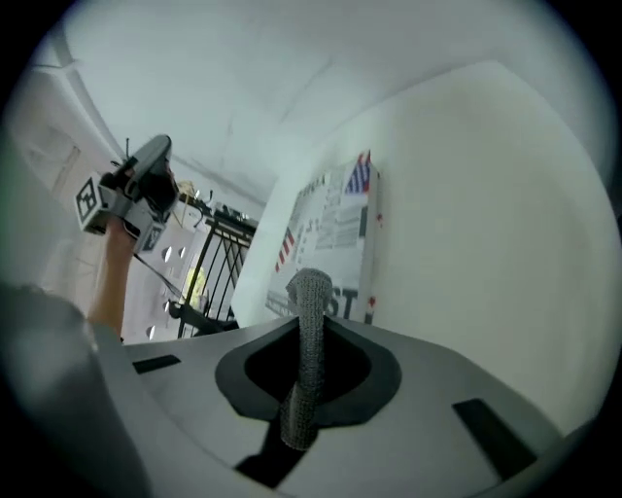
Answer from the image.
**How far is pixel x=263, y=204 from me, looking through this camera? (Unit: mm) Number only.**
1022

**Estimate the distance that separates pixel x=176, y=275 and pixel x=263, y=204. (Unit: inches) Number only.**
184.3

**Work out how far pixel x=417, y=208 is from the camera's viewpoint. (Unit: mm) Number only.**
128

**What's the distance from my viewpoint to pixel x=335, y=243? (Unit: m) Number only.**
0.157

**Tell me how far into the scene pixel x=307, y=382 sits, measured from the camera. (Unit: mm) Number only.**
72

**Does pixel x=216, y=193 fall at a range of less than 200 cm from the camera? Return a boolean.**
true

